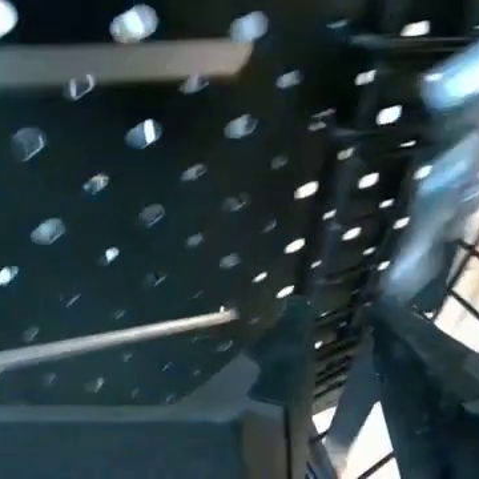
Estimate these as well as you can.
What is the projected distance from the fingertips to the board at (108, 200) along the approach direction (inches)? 0.3
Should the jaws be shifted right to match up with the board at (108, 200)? No.
